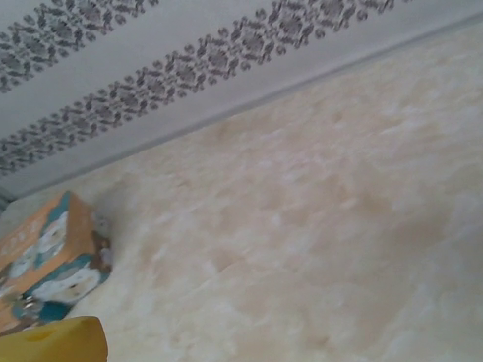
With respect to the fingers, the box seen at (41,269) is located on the left.
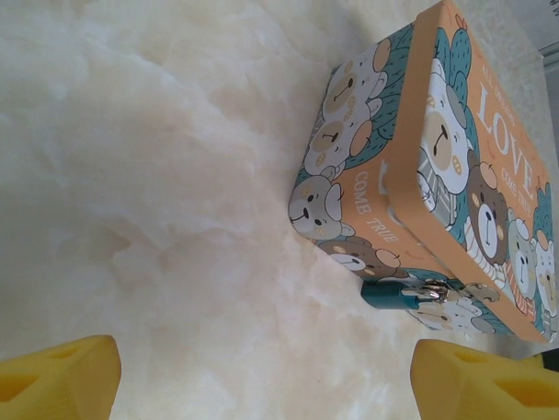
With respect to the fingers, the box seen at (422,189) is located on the right.
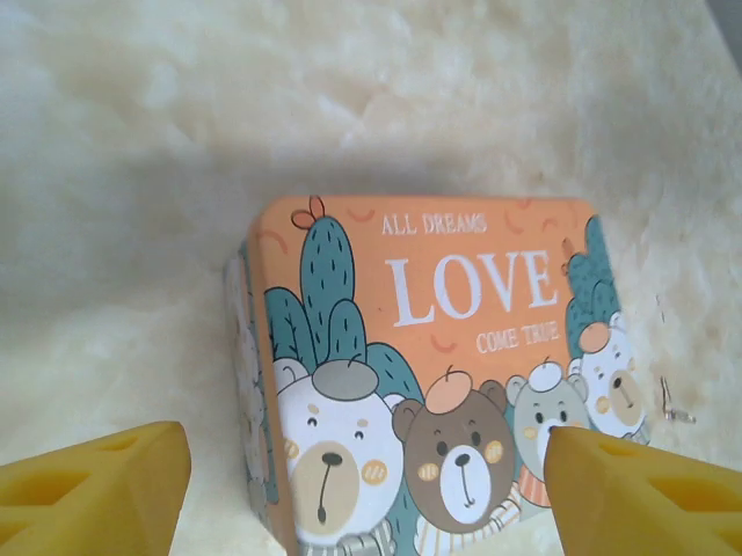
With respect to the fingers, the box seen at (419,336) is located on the right.
